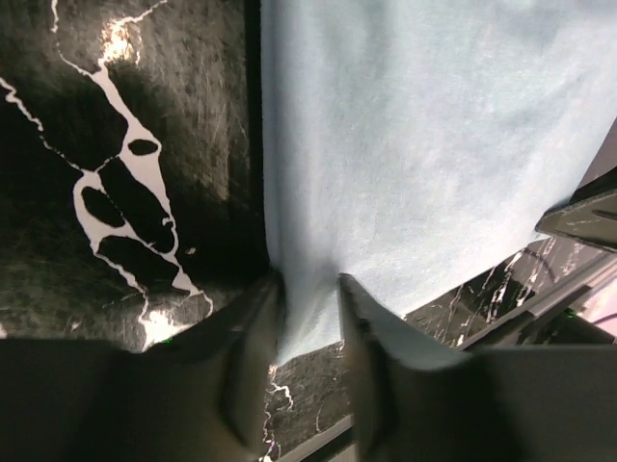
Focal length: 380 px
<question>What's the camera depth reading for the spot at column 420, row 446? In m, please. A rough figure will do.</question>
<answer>0.05</answer>
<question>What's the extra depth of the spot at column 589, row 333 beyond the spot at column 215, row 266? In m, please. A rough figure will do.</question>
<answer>0.32</answer>
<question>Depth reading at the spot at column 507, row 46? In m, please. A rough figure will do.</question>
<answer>0.15</answer>
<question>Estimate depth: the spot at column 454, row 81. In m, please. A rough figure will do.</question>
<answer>0.14</answer>
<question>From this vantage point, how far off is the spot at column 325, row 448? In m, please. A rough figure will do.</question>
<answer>0.27</answer>
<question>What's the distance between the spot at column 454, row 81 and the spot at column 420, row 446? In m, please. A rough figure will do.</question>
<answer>0.13</answer>
